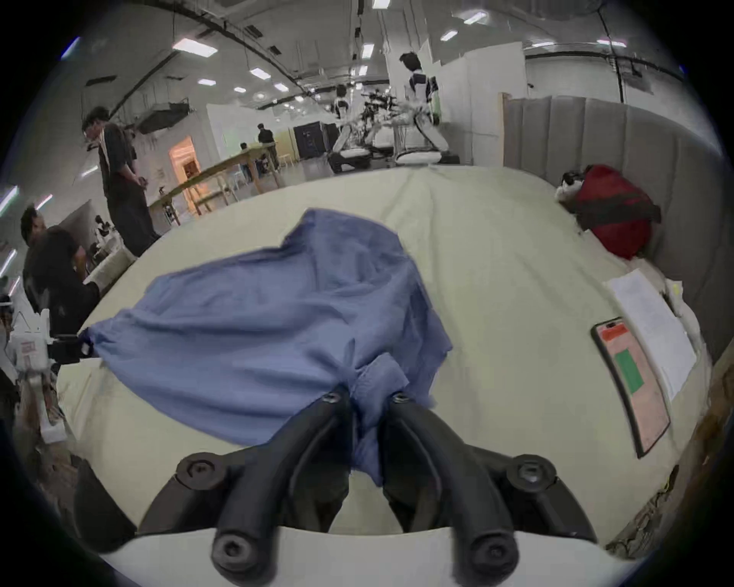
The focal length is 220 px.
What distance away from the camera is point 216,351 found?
214 millimetres

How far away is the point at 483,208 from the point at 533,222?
11.5 cm

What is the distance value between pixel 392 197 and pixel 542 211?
1.248 feet

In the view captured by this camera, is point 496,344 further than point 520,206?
No

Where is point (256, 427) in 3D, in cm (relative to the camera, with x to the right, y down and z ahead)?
(-8.7, 10.5, 13.5)

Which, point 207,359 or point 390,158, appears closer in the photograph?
point 207,359

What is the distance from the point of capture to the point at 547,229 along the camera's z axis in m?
0.317

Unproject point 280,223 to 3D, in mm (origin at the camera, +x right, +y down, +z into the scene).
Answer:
(-214, -174, 494)

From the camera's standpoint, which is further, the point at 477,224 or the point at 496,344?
the point at 477,224

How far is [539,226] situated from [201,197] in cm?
360.6

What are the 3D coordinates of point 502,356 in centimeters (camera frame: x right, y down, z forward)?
(12.5, 5.8, 17.0)

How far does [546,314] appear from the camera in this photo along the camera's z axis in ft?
0.624

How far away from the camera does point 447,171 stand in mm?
704

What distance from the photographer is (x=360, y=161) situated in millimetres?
3121

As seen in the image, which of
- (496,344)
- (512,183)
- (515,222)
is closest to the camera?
(496,344)

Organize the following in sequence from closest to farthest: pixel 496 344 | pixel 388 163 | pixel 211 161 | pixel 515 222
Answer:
pixel 496 344 < pixel 515 222 < pixel 388 163 < pixel 211 161

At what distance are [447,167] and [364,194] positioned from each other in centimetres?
48.7

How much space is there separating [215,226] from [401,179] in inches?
27.49

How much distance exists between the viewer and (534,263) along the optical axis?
0.254 m

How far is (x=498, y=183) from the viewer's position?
551 mm

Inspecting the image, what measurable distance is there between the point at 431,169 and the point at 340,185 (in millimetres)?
376

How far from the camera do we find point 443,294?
9.43 inches

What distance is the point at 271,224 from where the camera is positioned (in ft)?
1.659
